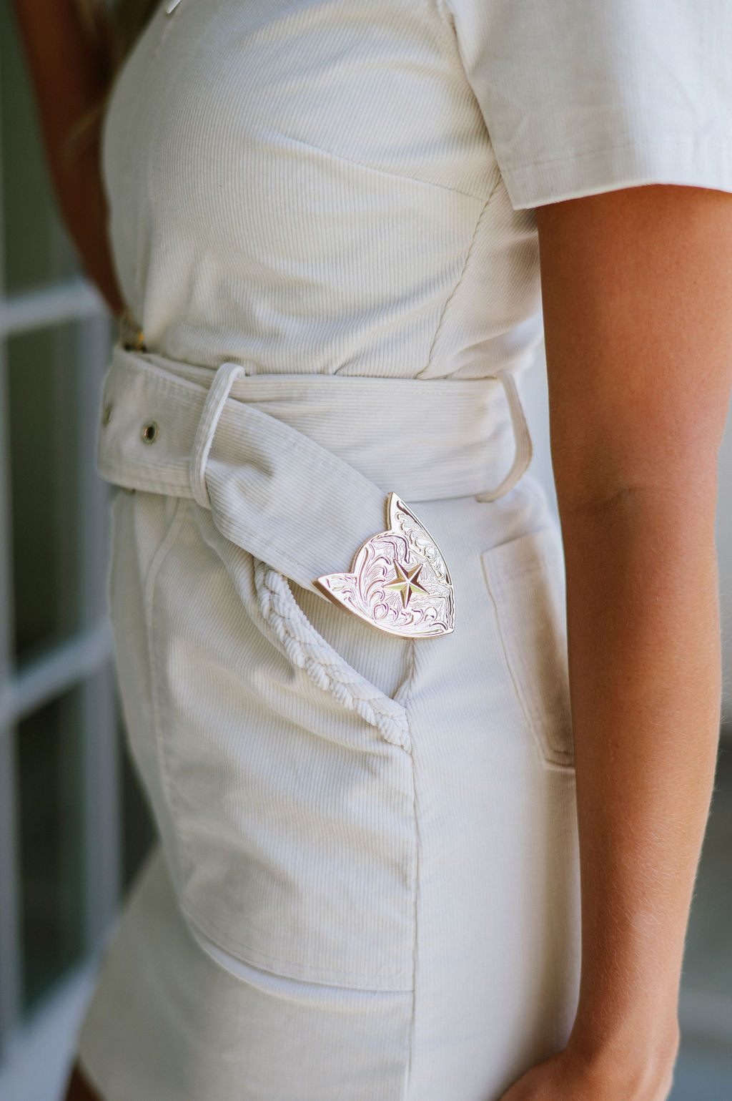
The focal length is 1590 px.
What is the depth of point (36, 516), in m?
1.581
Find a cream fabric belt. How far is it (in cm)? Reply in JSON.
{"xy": [316, 467], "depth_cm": 73.3}
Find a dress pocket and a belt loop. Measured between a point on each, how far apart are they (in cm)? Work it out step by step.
Dress pocket: at (275, 776), depth ≈ 73.6 cm
Belt loop: at (210, 427), depth ≈ 74.2 cm
Offset across the image ≈ 16.5 cm
Depth offset = 74.2 - 73.6 = 0.6 cm
Distance = √(offset across the image² + depth offset²) = √(16.5² + 0.6²) = 16.5 cm
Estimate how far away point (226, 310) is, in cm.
75.1
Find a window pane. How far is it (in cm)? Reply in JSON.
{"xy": [47, 484], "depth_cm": 159.1}
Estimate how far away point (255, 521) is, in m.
0.724
